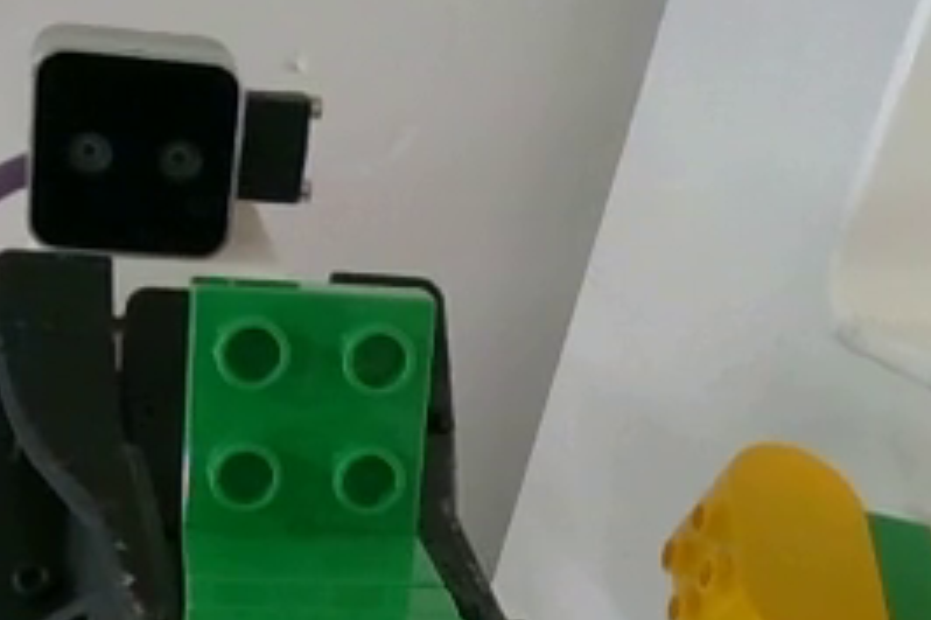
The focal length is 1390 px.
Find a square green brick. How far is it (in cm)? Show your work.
Pixel: (313, 380)
Edge pixels: (304, 533), (313, 288)
Size in pixels = sqrt((313 - 304)^2 + (533 - 288)^2) = 245 px
Actual size: about 3.1 cm
Depth = focal length * actual size / size in pixels = 1390 * 3.1 / 245 = 17.6 cm
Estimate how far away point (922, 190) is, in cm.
26.4
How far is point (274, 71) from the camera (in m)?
0.73
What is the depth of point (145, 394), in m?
0.26
